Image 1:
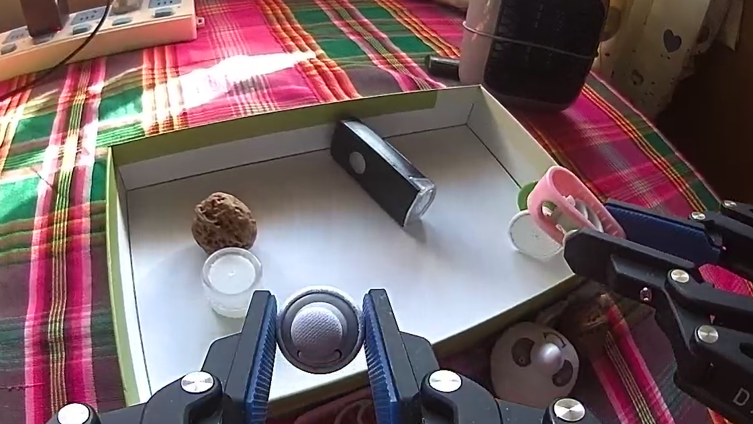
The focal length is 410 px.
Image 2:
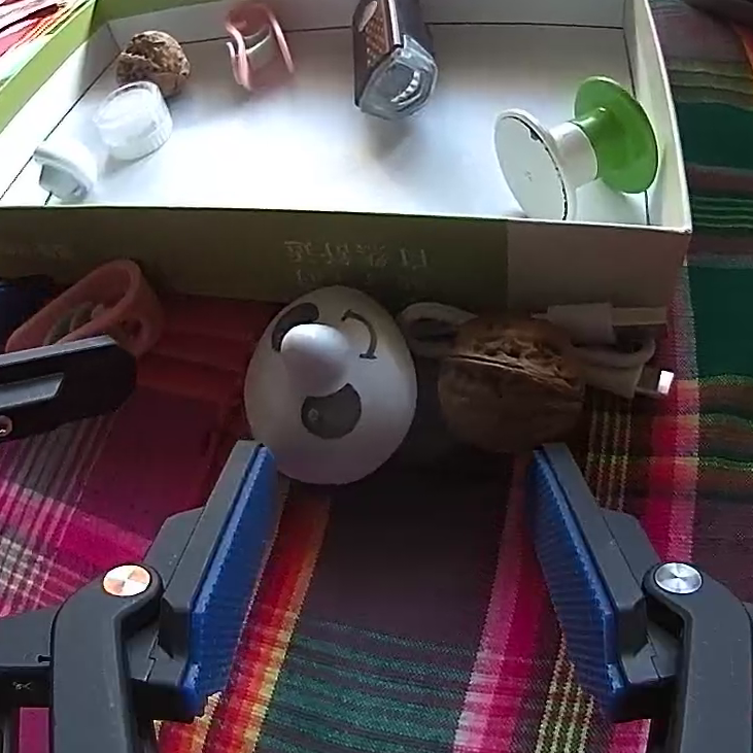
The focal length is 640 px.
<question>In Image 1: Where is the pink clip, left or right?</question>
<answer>right</answer>
